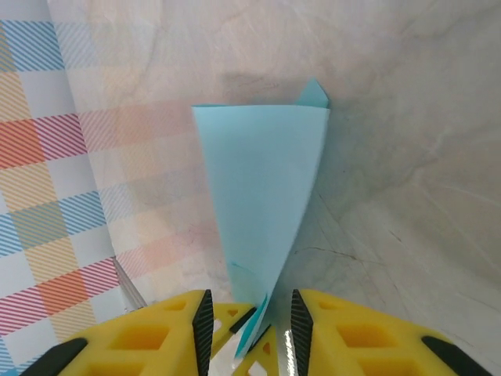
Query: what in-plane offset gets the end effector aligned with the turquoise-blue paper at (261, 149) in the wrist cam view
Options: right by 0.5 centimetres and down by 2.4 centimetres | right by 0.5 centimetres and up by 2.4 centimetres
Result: right by 0.5 centimetres and up by 2.4 centimetres
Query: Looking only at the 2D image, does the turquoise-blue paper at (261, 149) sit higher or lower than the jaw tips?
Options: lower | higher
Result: higher
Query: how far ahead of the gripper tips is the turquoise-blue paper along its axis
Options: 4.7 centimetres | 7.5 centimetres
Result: 7.5 centimetres
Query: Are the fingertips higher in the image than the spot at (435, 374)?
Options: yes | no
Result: yes
